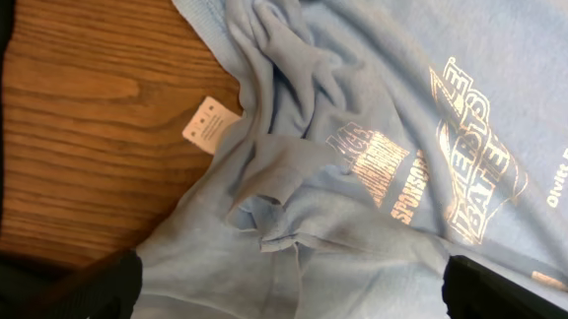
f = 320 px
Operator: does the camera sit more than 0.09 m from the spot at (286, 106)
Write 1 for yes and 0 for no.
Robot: 1
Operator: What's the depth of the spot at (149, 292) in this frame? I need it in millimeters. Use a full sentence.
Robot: The spot at (149, 292) appears at a camera distance of 166 mm.
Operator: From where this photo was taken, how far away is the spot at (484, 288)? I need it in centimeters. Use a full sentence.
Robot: The spot at (484, 288) sits 7.6 cm from the camera.
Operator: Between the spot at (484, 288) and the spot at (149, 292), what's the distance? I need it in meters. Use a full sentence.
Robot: From the spot at (484, 288) to the spot at (149, 292) it is 0.152 m.
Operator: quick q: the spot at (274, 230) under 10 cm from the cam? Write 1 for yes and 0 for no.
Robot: 0
